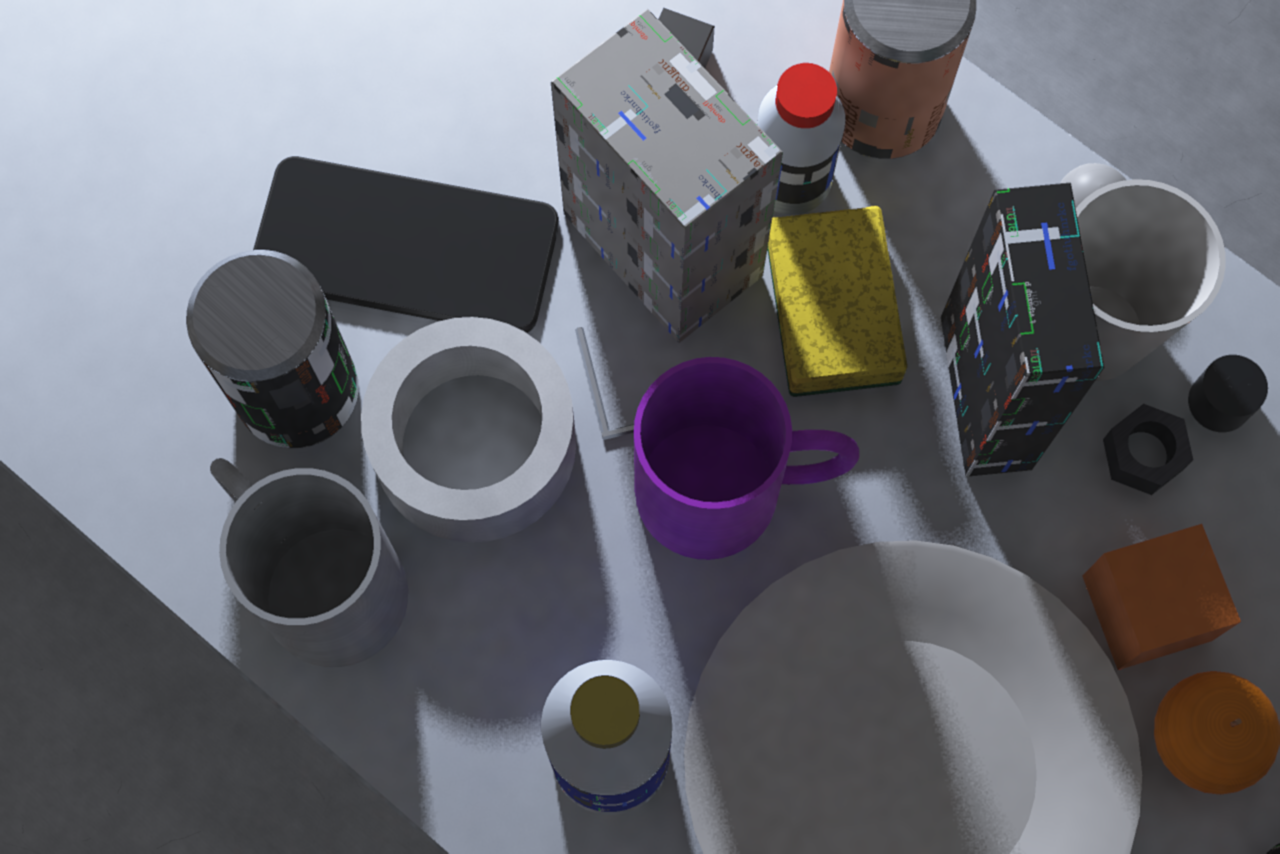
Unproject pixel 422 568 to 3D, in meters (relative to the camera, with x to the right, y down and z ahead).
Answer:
(-0.112, 0.073, 1.017)

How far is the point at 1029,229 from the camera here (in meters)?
0.887

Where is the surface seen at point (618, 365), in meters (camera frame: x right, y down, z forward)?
(-0.011, -0.033, 1.049)

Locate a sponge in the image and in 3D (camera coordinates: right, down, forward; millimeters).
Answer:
[836,302], at (103, -65, 1031)

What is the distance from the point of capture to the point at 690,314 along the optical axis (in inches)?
40.24

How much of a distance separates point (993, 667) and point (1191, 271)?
0.221m

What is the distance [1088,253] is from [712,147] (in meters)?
0.229

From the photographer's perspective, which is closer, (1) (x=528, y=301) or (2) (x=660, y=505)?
(2) (x=660, y=505)

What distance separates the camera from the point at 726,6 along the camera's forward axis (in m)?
1.110

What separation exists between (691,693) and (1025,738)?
16.9cm

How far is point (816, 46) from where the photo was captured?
110.3 cm

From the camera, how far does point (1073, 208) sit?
0.890 meters

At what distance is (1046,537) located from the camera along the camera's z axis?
1022mm

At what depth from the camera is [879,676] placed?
99.7 centimetres

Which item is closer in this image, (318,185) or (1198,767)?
(1198,767)

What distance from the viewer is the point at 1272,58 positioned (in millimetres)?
1876

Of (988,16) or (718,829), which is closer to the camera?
(718,829)

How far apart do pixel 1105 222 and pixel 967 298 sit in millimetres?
82
